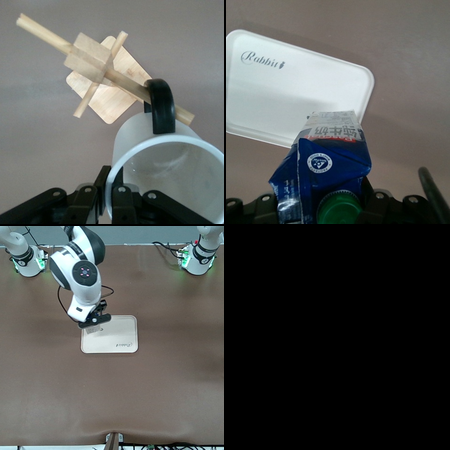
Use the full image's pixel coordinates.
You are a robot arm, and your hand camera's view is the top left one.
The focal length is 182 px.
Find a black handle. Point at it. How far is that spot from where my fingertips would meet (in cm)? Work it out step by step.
Where the fingertips would meet: pixel (111, 182), depth ≈ 16.4 cm
Black handle: pixel (162, 107), depth ≈ 12.3 cm
Forward = object depth - fingertip depth = 12.3 - 16.4 = -4.1 cm
Right of the fingertips ≈ 3.8 cm
Down from the fingertips ≈ -6.7 cm
Straight-line distance = sqrt(forward^2 + right^2 + down^2) = sqrt((-4.1)^2 + 3.8^2 + (-6.7)^2) = 8.7 cm
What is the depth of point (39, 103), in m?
0.465
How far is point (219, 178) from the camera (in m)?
0.146
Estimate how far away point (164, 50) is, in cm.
45.6
